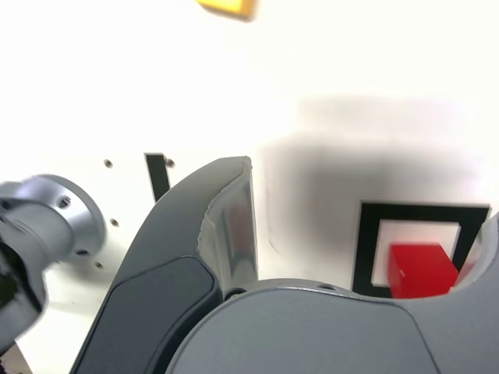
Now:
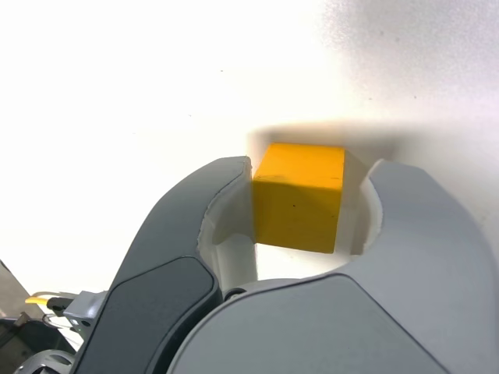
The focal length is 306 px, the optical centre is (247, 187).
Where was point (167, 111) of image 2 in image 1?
out of view
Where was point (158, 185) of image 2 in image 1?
[102, 14]
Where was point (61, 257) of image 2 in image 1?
out of view
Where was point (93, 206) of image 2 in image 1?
[34, 51]
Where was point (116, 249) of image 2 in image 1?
[52, 109]
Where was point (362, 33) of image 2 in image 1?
out of view
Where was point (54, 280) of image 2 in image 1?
out of view
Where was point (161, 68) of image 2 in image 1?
out of view
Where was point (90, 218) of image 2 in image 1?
[29, 69]
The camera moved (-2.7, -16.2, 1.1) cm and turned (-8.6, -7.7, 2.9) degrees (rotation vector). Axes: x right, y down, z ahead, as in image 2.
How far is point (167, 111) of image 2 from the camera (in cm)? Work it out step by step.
Match in image 1: out of view, so can't triangulate
Depth by eye ≈ 17.8 cm
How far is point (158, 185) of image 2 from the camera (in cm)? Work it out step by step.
Match in image 1: (102, 14)
Lens distortion: small
Without the rotation = (102, 14) rotated by (8.6, 7.7, -2.9) degrees = (128, -33)
Disparity in y = -33 - 185 = -218 px
Pixels from centre = -33 - 187 = -220 px
Depth = (focal length × move down - pixels from centre × move ahead) / disparity = (306 × (-16.2) - (-220) × 1.1) / (-218) = (-4957.2 - (-242)) / (-218) = -4715.2 / (-218) = 21.6 cm
